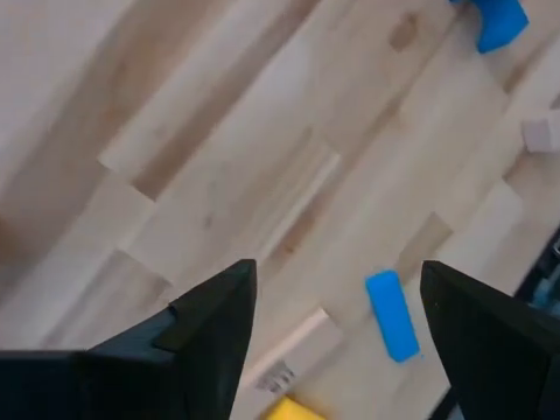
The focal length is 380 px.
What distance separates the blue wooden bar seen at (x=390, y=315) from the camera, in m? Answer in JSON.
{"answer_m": 0.308}
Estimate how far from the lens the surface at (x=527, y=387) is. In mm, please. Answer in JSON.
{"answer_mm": 62}
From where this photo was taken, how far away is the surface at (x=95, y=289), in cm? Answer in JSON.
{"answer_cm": 26.2}
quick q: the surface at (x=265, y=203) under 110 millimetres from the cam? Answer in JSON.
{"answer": false}
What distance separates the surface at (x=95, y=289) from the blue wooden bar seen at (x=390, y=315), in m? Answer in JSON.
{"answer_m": 0.223}
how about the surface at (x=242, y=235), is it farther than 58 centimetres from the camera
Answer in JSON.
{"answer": false}
